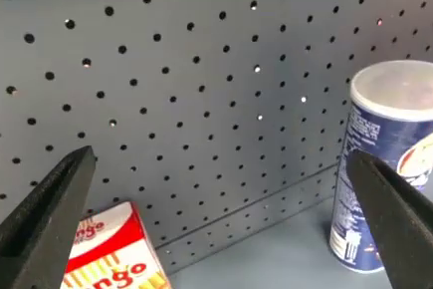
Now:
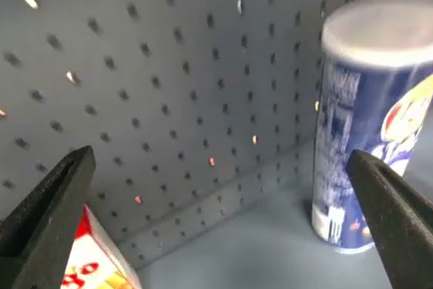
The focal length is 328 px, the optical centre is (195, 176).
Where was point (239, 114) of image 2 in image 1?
[272, 144]
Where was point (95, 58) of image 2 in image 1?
[162, 95]
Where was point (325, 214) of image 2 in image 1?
[343, 237]
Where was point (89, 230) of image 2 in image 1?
[143, 235]
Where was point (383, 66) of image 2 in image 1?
[400, 119]
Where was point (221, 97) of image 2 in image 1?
[258, 129]
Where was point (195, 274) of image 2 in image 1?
[221, 282]
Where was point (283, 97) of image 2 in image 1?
[311, 131]
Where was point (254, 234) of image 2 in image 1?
[276, 250]
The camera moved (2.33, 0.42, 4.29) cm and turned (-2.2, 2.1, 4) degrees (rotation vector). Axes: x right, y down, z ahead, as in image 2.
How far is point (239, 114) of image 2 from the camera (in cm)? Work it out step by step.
Match in image 1: (272, 144)
Lens distortion: small
Without the rotation = (272, 144) rotated by (2.2, -2.1, -4) degrees = (257, 127)
Shift in x = 257 - 239 = 18 px
Pixels from centre = 257 - 195 = 62 px
Depth = (focal length * move right - pixels from centre * move ahead) / shift = (328 * 2.33 - 62 * 4.29) / 18 = (764.24 - 265.98) / 18 = 498.26 / 18 = 27.7 cm
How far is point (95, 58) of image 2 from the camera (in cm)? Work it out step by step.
Match in image 1: (162, 95)
Lens distortion: small
Without the rotation = (162, 95) rotated by (2.2, -2.1, -4) degrees = (143, 84)
Shift in x = 143 - 95 = 48 px
Pixels from centre = 143 - 195 = -52 px
Depth = (focal length * move right - pixels from centre * move ahead) / shift = (328 * 2.33 - (-52) * 4.29) / 48 = (764.24 - (-223.08)) / 48 = 987.32 / 48 = 20.6 cm
